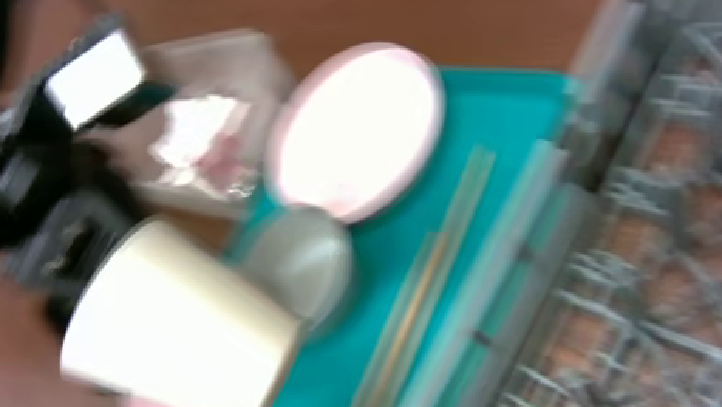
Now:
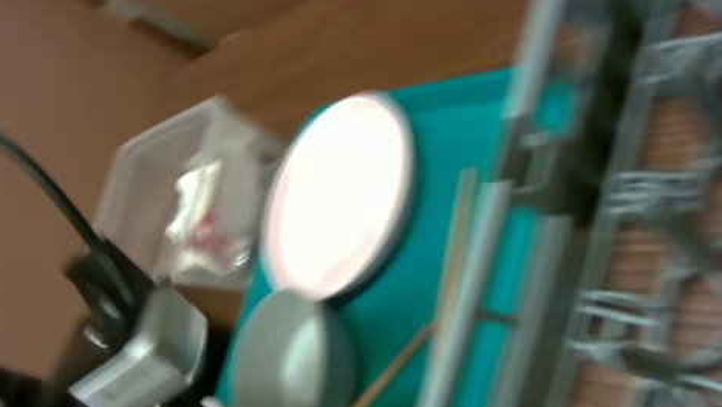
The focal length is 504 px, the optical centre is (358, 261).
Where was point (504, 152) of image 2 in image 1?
[566, 125]
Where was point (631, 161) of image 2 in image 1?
[639, 163]
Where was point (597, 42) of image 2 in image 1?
[636, 60]
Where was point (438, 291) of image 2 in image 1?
[442, 243]
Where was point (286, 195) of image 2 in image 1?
[300, 137]
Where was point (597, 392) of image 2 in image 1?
[573, 334]
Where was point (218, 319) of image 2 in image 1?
[204, 242]
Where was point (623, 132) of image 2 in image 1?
[633, 138]
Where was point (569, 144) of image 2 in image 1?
[599, 132]
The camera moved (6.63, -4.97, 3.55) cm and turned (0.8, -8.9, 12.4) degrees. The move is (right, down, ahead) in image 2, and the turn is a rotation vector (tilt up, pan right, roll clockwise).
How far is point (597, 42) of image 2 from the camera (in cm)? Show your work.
In image 1: (636, 60)
Lens distortion: small
With the camera's turn undone = (636, 60) rotated by (-0.8, 8.9, -12.4) degrees = (689, -20)
Parallax in x = 689 − 597 = 92 px
Pixels from centre = 689 − 358 = 331 px
Depth = (focal length × move right − pixels from centre × move ahead) ÷ parallax = (504 × 6.63 − 331 × 3.55) ÷ 92 = (3341.52 − 1175.05) ÷ 92 = 2166.47 ÷ 92 = 23.5 cm
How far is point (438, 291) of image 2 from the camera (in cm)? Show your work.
In image 1: (442, 243)
Lens distortion: small
With the camera's turn undone = (442, 243) rotated by (-0.8, 8.9, -12.4) degrees = (519, 222)
Parallax in x = 519 − 438 = 81 px
Pixels from centre = 519 − 358 = 161 px
Depth = (focal length × move right − pixels from centre × move ahead) ÷ parallax = (504 × 6.63 − 161 × 3.55) ÷ 81 = (3341.52 − 571.55) ÷ 81 = 2769.97 ÷ 81 = 34.2 cm
